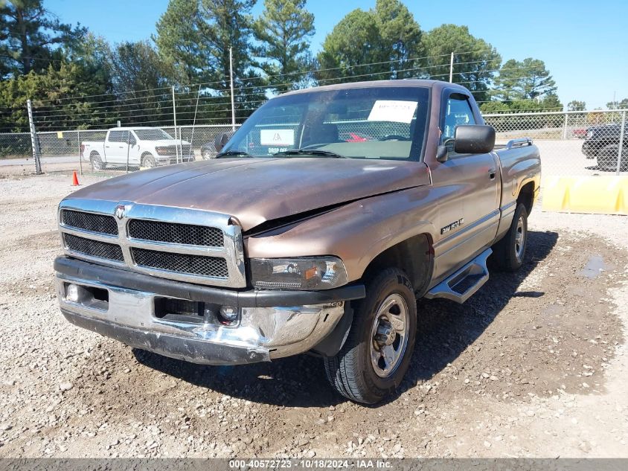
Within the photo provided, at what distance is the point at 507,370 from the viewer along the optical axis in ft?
10.8

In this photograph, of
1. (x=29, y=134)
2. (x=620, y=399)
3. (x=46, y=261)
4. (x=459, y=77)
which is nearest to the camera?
(x=620, y=399)

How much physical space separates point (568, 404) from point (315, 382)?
1559 mm

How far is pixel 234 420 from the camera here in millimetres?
2745

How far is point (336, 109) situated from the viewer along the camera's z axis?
372 centimetres

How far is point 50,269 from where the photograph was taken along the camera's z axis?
5.69m

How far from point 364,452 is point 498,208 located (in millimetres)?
2972

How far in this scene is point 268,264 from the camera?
223 centimetres

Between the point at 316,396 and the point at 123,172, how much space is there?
1546cm

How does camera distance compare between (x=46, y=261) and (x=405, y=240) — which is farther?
(x=46, y=261)

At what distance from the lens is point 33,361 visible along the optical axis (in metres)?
3.47

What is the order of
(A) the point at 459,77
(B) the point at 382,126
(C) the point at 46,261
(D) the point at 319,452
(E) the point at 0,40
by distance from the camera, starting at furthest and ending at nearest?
(A) the point at 459,77
(E) the point at 0,40
(C) the point at 46,261
(B) the point at 382,126
(D) the point at 319,452

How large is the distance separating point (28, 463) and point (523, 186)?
5.24 m

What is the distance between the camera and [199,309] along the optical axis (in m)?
2.48

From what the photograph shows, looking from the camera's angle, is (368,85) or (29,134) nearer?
(368,85)

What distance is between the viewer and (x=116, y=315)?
8.56 ft

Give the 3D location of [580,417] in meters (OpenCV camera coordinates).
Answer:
(1.55, 1.05, 2.74)

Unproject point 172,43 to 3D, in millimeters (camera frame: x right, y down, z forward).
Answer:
(-12409, -16809, 41323)

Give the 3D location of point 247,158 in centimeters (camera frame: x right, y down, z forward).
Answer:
(-50, -58, 357)

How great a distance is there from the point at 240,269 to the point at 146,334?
0.72m

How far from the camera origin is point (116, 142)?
1751 cm

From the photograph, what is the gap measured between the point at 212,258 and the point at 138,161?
15.8 m
